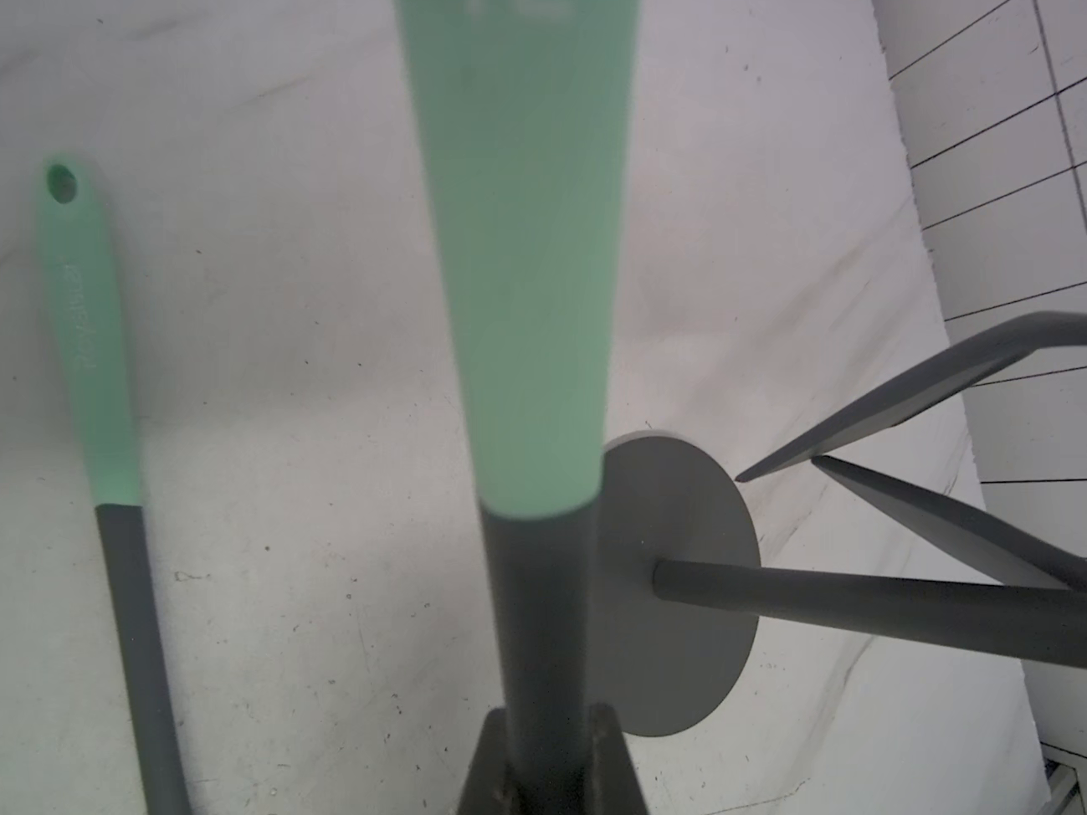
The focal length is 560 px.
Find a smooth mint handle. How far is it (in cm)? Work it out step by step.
Location: (75, 239)
Edges: (60, 157), (117, 503)
Size in pixels = √((117 − 60)² + (503 − 157)²) = 351 px
Actual size ≈ 11.1 cm
Depth = focal length × actual size ÷ size in pixels = 560 × 11.1 ÷ 351 = 17.7 cm
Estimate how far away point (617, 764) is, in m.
0.079
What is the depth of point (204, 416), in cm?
20.3
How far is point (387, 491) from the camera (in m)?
0.233
